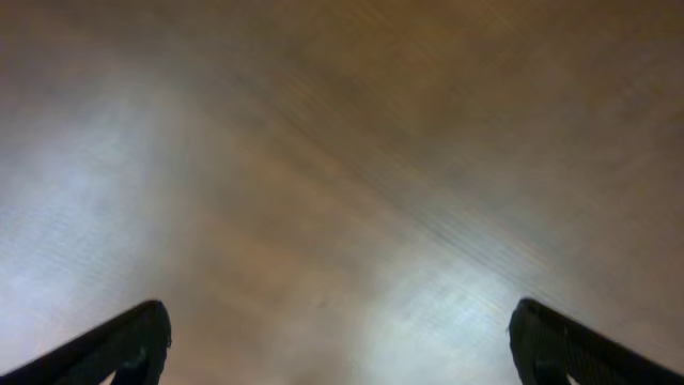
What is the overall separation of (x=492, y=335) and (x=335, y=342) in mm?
95

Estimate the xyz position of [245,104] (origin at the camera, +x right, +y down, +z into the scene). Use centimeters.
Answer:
(-4.4, -3.9, 15.3)

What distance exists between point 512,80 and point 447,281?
10.6cm

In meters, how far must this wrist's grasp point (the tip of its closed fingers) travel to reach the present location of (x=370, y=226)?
0.084

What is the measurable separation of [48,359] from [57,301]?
22.7 centimetres

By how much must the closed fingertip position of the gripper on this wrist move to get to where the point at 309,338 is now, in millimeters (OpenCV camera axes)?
(-21, 59, 127)

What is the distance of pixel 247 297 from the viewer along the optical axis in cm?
21.1

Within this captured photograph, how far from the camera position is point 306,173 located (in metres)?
0.166

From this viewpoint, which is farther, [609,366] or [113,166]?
[113,166]

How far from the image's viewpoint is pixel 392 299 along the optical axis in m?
0.198

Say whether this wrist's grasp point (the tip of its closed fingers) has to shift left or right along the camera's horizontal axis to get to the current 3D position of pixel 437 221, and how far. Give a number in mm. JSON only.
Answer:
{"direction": "right", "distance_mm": 47}

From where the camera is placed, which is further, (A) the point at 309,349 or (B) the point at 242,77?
(A) the point at 309,349

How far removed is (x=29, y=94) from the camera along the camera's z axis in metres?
0.163

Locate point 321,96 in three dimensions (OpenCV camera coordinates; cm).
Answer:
(-1.0, -4.1, 14.8)

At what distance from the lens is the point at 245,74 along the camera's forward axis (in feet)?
0.483

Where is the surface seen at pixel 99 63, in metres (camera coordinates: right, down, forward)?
(-0.108, -0.057, 0.152)

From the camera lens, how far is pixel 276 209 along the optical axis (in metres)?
0.178

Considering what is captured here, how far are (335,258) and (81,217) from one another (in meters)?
0.146

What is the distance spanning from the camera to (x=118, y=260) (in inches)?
8.21

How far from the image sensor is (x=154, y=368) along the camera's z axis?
0.286 feet

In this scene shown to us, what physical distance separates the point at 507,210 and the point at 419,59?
0.267 ft

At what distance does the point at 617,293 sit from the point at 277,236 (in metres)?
0.180

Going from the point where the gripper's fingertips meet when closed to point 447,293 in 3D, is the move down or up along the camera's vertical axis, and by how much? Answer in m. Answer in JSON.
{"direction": "down", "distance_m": 0.022}

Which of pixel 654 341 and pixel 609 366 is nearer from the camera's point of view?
pixel 609 366

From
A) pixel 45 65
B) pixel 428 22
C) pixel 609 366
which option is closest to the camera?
pixel 609 366

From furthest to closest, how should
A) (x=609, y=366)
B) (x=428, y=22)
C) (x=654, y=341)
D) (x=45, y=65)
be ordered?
(x=654, y=341), (x=45, y=65), (x=428, y=22), (x=609, y=366)

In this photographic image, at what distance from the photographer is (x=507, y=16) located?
12.7 cm
